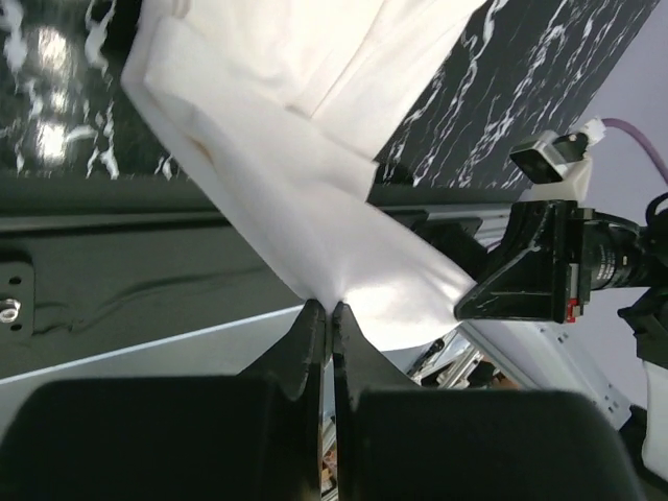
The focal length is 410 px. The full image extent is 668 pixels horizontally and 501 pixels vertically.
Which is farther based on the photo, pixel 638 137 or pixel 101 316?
pixel 638 137

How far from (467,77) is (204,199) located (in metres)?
0.29

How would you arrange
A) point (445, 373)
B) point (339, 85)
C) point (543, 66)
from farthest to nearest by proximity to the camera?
point (445, 373)
point (543, 66)
point (339, 85)

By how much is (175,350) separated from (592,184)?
74.1cm

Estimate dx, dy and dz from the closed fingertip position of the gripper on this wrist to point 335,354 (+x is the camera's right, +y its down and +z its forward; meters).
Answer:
(0.002, 0.004, -0.055)

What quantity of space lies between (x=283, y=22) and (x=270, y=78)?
0.03 metres

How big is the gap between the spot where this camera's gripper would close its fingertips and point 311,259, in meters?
0.02

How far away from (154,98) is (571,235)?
317 millimetres

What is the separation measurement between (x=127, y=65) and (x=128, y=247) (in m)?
0.13

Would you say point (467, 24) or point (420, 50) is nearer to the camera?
point (420, 50)

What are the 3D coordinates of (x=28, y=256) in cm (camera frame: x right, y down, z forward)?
(-18.9, 0.1, 24.7)

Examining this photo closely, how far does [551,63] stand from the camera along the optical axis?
0.51 meters

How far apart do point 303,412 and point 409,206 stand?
48.4cm

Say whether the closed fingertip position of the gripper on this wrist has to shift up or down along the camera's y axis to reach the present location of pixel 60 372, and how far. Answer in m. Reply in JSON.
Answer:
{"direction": "down", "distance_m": 0.073}

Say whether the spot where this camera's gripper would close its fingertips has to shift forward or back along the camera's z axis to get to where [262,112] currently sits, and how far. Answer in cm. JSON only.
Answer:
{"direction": "forward", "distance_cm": 9.6}

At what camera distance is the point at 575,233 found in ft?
1.07

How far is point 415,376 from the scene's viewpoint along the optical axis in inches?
41.80

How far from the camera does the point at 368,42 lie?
28.8 cm

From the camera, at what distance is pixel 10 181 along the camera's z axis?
218 millimetres

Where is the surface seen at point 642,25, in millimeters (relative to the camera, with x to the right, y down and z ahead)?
(463, -345, 609)

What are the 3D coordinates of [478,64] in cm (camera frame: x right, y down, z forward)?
(14.7, -19.5, 41.5)

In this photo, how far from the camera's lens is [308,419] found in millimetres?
46

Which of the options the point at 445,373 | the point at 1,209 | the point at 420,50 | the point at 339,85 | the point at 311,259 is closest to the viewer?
the point at 311,259

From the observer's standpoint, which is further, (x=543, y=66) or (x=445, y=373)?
(x=445, y=373)

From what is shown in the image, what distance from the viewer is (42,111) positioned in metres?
0.21

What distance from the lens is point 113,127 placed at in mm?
233

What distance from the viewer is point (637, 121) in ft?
2.20
